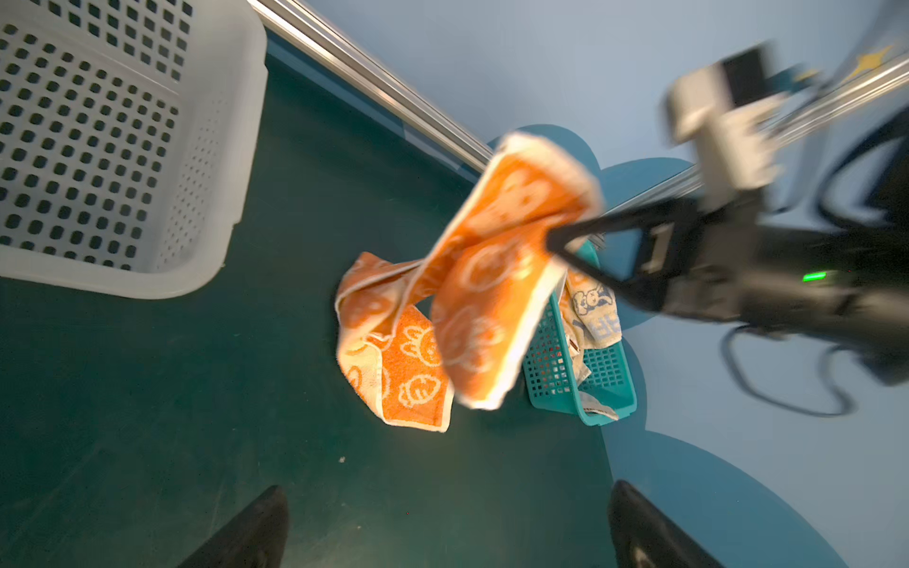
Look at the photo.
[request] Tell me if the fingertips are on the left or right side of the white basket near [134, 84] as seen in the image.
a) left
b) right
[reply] b)
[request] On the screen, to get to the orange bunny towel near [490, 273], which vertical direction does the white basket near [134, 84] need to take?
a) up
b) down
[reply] b)
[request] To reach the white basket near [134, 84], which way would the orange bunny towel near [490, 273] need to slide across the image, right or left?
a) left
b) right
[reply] a)
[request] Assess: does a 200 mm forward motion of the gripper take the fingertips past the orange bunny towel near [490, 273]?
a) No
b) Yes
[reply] b)
